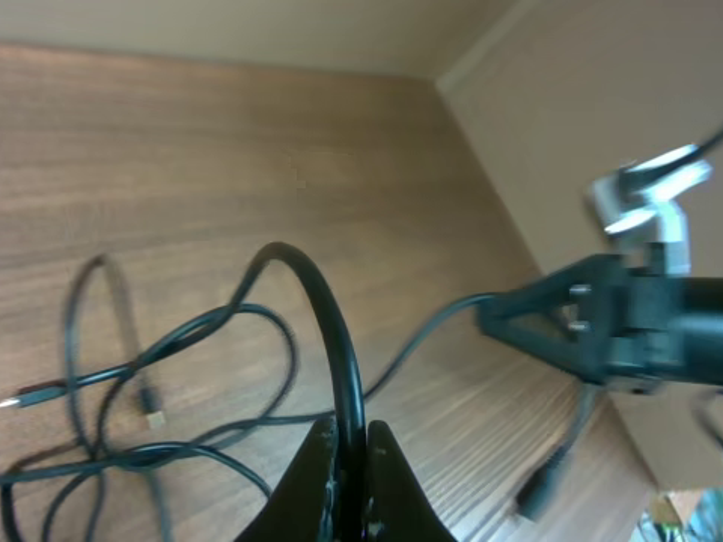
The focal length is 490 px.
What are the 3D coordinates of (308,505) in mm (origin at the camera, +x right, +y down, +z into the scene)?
(-7, 30, 62)

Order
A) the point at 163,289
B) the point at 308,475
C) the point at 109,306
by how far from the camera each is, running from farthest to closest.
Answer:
1. the point at 163,289
2. the point at 109,306
3. the point at 308,475

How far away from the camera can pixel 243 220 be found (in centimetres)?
53.0

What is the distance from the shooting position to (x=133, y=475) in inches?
14.54

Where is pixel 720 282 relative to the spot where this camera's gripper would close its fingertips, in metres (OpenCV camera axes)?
(0.184, -0.028, 0.153)

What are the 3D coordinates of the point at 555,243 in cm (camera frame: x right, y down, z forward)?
(32.2, -4.6, 81.6)

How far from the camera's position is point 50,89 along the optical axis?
46.4 centimetres

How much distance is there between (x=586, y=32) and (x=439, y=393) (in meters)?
0.571

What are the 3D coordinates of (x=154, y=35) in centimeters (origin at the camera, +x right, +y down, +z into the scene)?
(-23.0, -26.1, 53.4)

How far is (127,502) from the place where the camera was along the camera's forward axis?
1.181 feet

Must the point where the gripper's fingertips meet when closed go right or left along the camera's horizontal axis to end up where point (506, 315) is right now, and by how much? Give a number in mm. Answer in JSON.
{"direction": "right", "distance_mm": 90}

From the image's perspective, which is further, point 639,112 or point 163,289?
point 639,112

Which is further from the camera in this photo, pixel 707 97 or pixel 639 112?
pixel 639 112

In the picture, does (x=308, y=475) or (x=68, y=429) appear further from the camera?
(x=68, y=429)

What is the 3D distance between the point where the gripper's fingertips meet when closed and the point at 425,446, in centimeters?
48.0

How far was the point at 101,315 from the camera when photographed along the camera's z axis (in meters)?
0.405

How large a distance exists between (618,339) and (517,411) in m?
0.447

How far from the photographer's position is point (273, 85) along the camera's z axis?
65.2 cm

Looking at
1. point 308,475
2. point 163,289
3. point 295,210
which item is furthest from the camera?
point 295,210

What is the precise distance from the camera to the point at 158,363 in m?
0.416

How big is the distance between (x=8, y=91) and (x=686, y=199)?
0.811m

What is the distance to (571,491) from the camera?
2.129ft

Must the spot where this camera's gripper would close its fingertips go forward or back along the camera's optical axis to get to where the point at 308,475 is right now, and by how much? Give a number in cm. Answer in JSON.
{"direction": "back", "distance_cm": 2.6}

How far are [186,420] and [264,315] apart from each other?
5.09 inches

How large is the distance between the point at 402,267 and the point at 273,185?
0.197 meters

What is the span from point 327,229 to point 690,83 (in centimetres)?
52.0

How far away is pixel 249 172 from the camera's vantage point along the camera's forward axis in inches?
22.22
